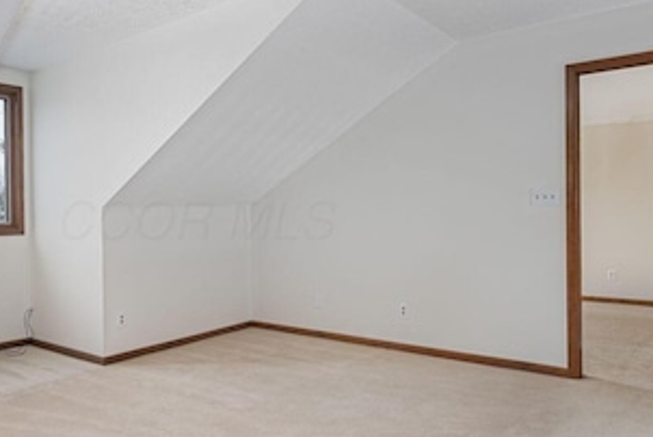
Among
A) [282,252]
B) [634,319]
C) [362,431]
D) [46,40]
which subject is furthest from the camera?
[634,319]

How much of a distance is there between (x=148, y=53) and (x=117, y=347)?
2087mm

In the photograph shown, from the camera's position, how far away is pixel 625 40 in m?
3.99

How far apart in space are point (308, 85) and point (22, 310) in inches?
111

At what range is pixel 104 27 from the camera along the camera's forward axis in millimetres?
3450

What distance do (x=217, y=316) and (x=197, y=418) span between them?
6.90 ft

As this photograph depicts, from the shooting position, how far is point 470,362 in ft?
14.6

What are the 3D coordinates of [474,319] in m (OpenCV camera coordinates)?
(0.98, 0.71, 4.48)

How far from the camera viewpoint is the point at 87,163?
3.96 metres

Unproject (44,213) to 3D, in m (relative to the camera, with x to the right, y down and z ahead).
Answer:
(-2.22, -0.04, 4.25)

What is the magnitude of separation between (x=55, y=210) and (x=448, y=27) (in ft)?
10.1

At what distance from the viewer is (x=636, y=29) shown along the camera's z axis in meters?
3.96

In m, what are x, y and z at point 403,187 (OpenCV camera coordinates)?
(0.53, -0.24, 4.71)

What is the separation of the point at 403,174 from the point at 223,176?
4.49ft

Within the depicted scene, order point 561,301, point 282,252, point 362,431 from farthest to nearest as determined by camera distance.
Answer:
point 282,252 > point 561,301 > point 362,431

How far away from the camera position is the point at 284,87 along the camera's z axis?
3867mm

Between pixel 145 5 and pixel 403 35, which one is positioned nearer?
pixel 145 5

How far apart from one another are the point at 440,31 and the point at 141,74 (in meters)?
2.02

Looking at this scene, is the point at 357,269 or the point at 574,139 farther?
the point at 357,269

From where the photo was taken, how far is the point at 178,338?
15.1 ft

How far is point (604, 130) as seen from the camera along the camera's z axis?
7363 mm

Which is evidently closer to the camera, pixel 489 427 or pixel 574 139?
pixel 489 427

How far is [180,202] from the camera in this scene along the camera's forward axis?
4.52 metres
